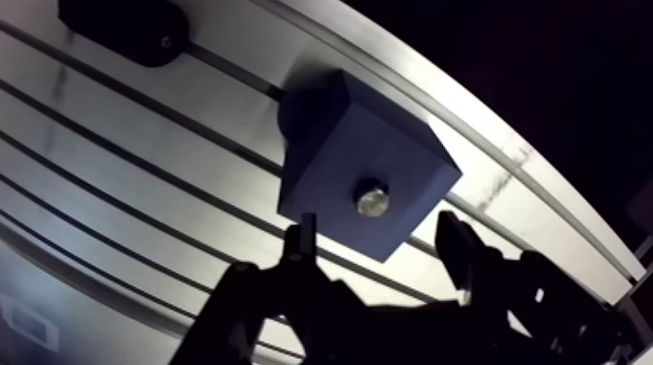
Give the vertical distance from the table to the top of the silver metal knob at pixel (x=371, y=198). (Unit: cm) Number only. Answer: 8.0
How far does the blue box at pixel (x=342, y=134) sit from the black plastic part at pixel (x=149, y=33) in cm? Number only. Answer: 14.0
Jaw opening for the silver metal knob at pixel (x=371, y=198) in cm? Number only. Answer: 1.8
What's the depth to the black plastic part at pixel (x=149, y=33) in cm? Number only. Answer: 20.5
